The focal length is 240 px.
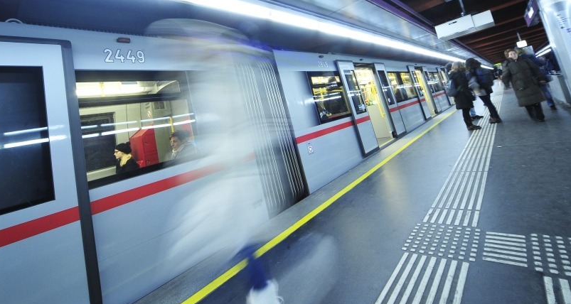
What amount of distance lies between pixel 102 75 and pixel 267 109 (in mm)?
1969

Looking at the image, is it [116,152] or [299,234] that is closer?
[116,152]

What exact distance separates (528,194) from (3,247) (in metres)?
4.11

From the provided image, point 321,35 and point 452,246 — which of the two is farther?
point 321,35

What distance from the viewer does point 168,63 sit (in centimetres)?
245

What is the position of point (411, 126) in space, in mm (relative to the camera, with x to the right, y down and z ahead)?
(3973, -867, 8011)

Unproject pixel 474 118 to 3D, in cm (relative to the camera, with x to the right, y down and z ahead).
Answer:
(498, -93, 675)

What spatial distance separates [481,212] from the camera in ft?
7.43

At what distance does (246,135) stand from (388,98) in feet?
18.0

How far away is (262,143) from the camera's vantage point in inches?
126

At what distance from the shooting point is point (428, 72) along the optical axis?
11.7 metres

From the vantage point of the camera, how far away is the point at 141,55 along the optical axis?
230 cm

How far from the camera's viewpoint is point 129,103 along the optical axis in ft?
7.17

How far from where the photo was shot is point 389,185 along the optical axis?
3.40 meters

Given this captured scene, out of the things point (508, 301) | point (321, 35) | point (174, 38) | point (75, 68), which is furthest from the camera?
point (321, 35)

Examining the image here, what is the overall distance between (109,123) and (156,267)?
4.46ft

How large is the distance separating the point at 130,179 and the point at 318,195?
2516 millimetres

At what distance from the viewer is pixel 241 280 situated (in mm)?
2001

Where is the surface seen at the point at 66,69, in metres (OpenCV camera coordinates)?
(-1.82, -0.69, 1.78)

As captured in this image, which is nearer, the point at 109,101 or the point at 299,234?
the point at 109,101

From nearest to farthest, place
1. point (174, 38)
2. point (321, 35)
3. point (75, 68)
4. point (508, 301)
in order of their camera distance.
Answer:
1. point (508, 301)
2. point (75, 68)
3. point (174, 38)
4. point (321, 35)

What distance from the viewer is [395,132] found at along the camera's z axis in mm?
7055

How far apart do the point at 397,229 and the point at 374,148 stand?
3708 millimetres
